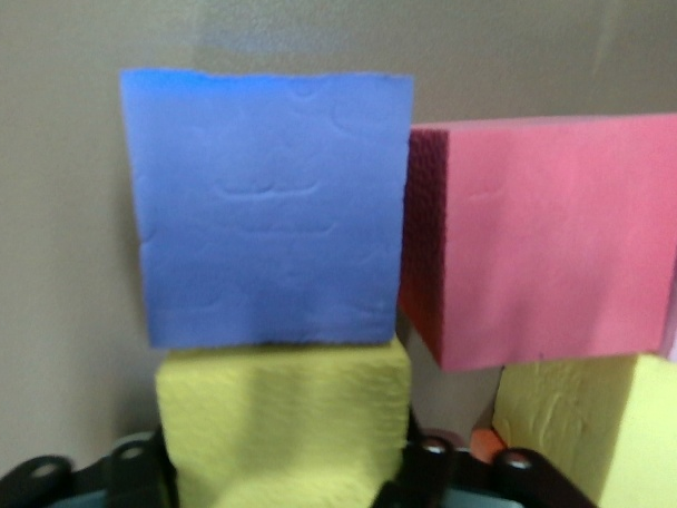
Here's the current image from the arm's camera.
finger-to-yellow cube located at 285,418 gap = 6.5 centimetres.
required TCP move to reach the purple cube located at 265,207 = Left by 0.2 centimetres, up by 7.5 centimetres, back by 6.4 centimetres.
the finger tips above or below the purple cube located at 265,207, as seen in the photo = Below.
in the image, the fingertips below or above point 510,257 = Below.
